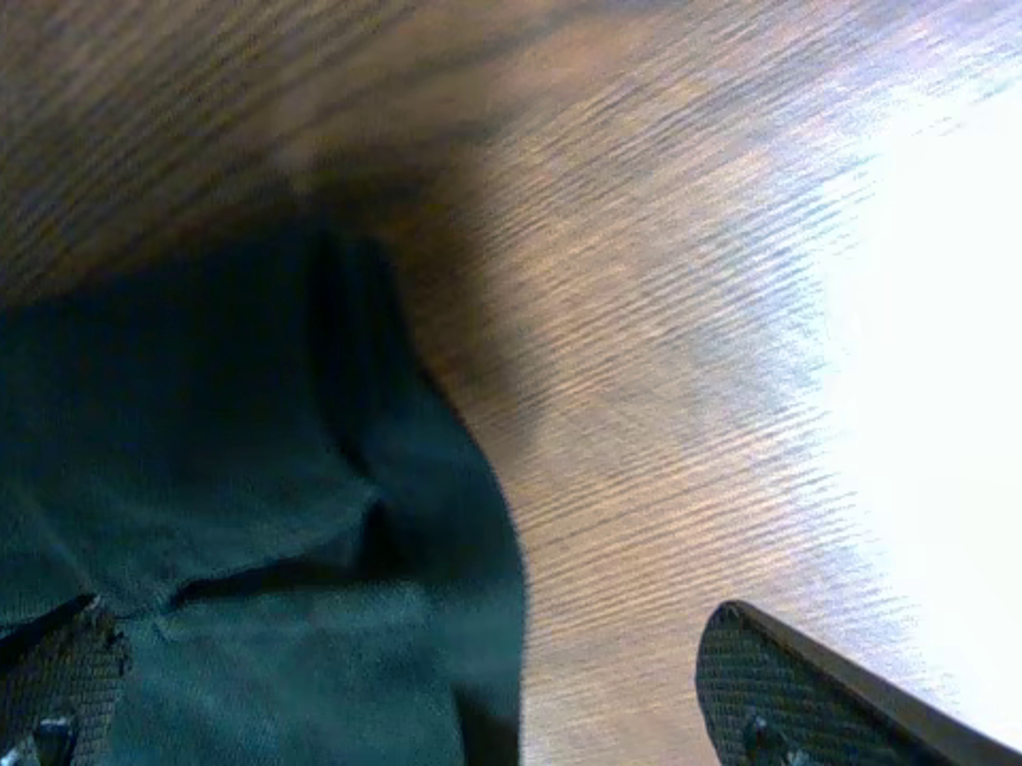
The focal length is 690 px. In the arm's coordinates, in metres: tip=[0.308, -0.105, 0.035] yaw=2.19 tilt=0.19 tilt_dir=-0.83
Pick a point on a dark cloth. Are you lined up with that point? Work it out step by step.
Dark cloth: pixel (182, 447)
Spot straight below the gripper: (452, 464)
Gap right in the picture ≈ -0.055 m
Gap up in the picture ≈ -0.001 m
Picture right, in the arm's axes = (cos(yaw), sin(yaw)) = (cos(2.19), sin(2.19)) = (-0.580, 0.814)
Picture up, in the arm's axes = (-sin(yaw), cos(yaw)) = (-0.814, -0.580)
Move = gap right × picture right + gap up × picture up = -0.055 × (-0.580, 0.814) + (-0.001) × (-0.814, -0.580) = (0.033, -0.044) m
Goal = tip + move = (0.308, -0.105) + (0.033, -0.044) = (0.341, -0.149) m
Length of the move = √(0.033² + (-0.044)²) = 0.055 m
Lined up (within 0.02 m)? 0.055 ≥ 0.02, so no
